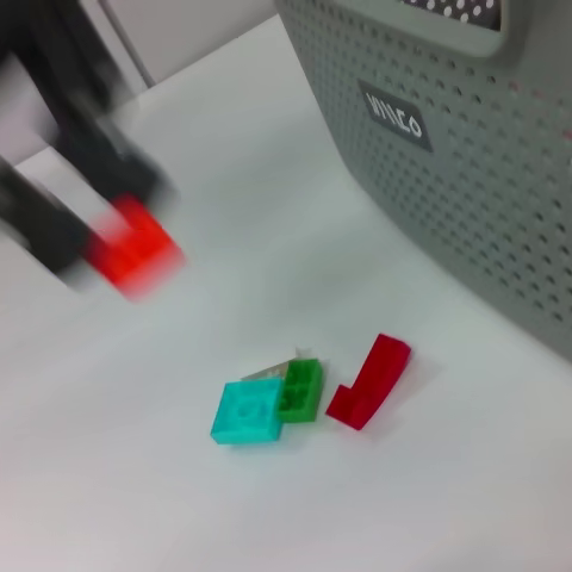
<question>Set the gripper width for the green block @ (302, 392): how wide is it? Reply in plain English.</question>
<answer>It's about 0.7 in across.</answer>
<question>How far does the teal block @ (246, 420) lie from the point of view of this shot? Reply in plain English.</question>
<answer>The depth is 13.5 in.</answer>
